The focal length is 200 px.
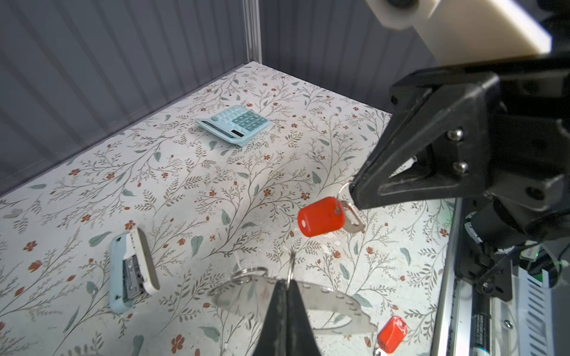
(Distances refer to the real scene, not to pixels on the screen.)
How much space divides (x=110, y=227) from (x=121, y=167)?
137 mm

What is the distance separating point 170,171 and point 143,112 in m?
0.248

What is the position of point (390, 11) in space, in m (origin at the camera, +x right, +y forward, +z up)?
(0.057, 0.107, 0.083)

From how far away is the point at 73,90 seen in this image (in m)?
0.416

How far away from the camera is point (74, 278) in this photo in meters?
0.295

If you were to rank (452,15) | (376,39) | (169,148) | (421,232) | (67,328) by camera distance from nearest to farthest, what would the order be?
(452,15) → (67,328) → (421,232) → (169,148) → (376,39)

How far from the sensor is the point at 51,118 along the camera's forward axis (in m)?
0.407

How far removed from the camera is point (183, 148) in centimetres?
46.3

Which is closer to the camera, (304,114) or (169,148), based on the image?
(169,148)

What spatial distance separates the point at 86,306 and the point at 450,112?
0.444 meters

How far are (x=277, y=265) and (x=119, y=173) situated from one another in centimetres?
37.1

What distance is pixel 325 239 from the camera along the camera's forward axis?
1.126 feet

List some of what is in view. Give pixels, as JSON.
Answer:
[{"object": "keyring", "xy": [321, 217]}]

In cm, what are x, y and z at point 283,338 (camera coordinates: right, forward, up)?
(-0.1, 6.4, -4.8)

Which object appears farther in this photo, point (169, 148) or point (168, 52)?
point (168, 52)

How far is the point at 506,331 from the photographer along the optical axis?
0.889 ft

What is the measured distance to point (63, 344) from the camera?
25.1 cm

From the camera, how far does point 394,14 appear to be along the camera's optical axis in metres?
0.106
